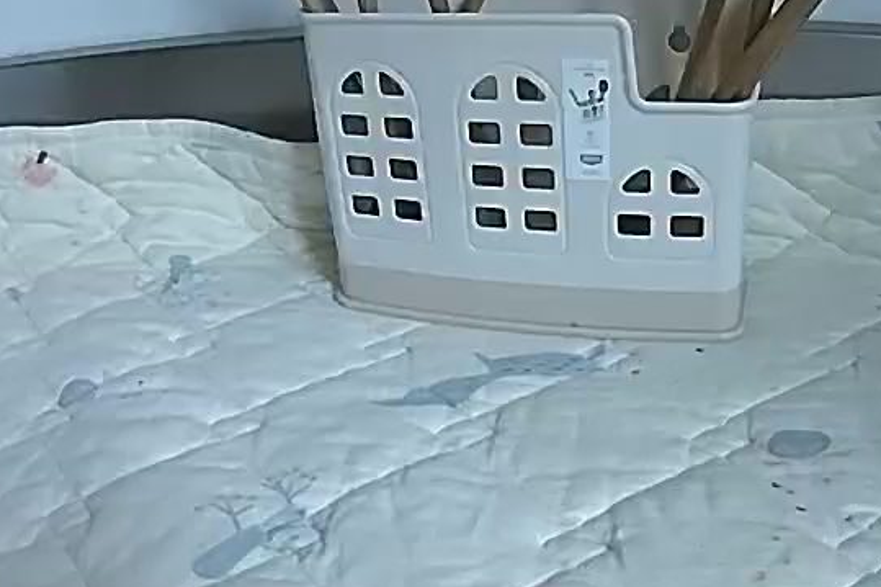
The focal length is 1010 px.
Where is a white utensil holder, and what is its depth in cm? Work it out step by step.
Location: (500, 175)
Edges: (323, 166), (748, 178)
Size in pixels = sqrt((748 - 323)^2 + (178 - 166)^2) = 425 px
Physical size: about 18.9 cm
Distance from the camera = focal length * physical size / size in pixels = 1010 * 18.9 / 425 = 44.9 cm
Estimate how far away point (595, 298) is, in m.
0.440
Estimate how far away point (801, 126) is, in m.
0.479
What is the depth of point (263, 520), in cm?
34.1
